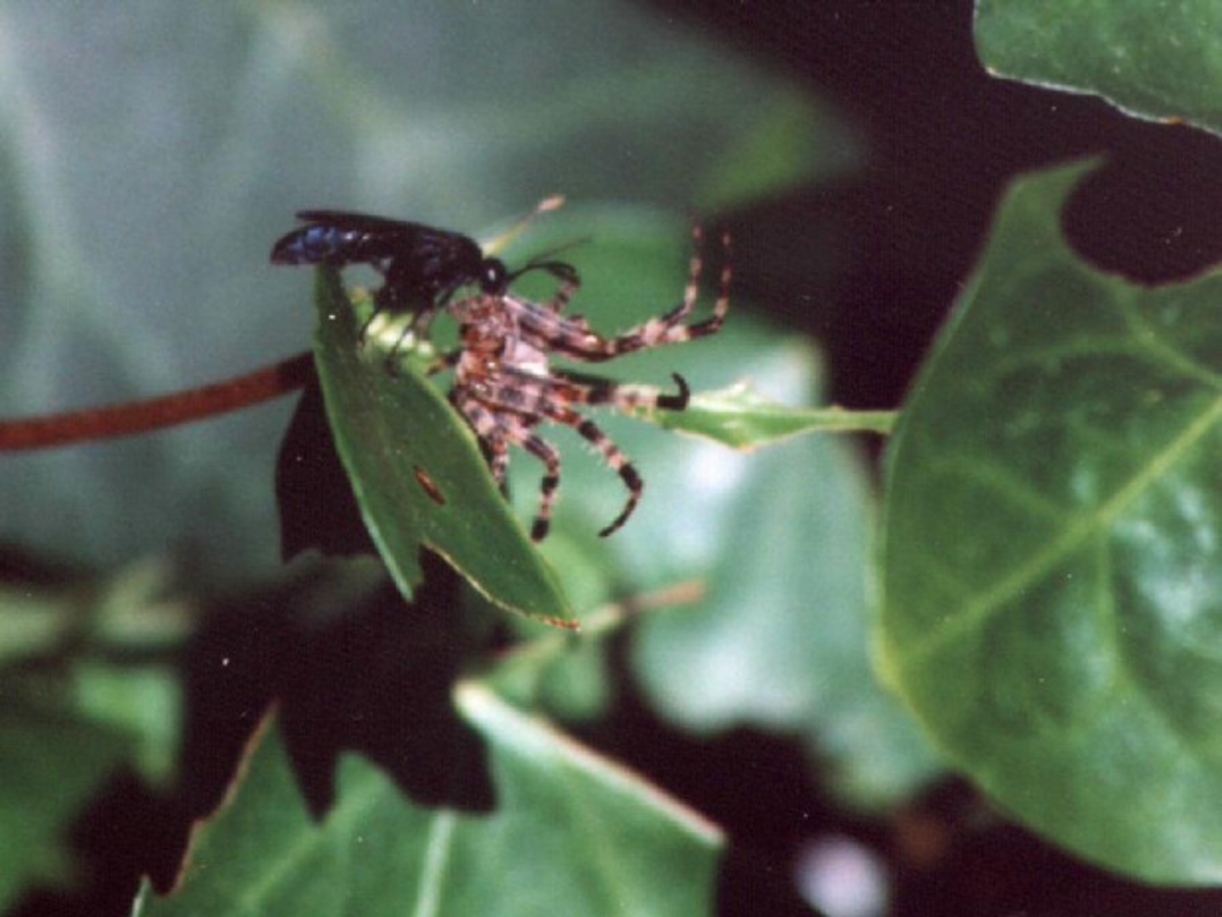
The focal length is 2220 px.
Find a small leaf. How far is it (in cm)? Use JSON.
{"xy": [422, 470], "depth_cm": 12.9}
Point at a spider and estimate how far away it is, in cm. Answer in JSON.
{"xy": [550, 393], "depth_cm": 15.1}
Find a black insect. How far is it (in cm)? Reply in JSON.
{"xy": [403, 259], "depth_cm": 14.6}
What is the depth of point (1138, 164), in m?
0.17
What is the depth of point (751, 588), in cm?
21.0
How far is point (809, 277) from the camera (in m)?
0.21
